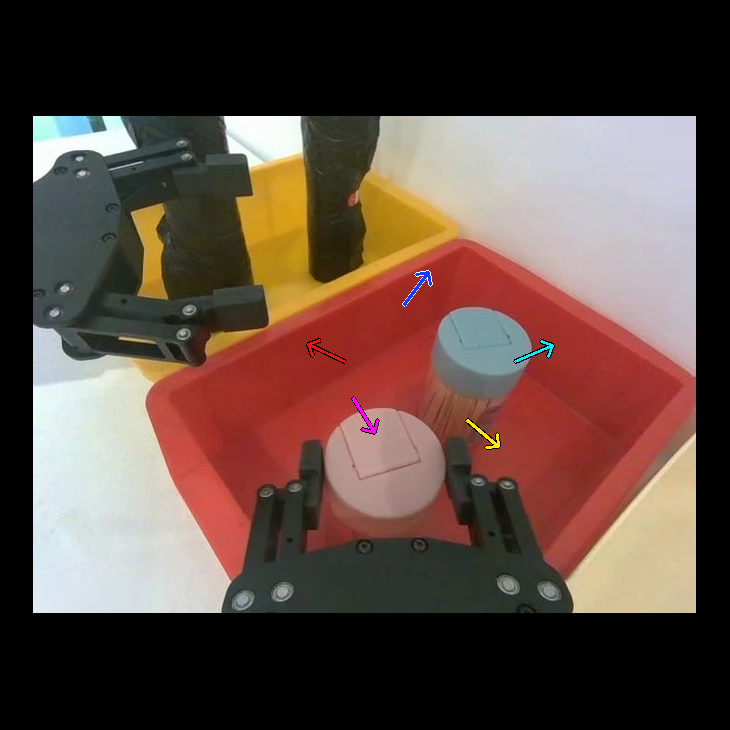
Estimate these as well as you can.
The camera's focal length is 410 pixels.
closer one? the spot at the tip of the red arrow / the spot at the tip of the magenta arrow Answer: the spot at the tip of the magenta arrow
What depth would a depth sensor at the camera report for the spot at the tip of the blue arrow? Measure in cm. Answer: 27.5 centimetres
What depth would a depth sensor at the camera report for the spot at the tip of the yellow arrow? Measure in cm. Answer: 25.6 centimetres
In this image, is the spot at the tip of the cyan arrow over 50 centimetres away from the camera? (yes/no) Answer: no
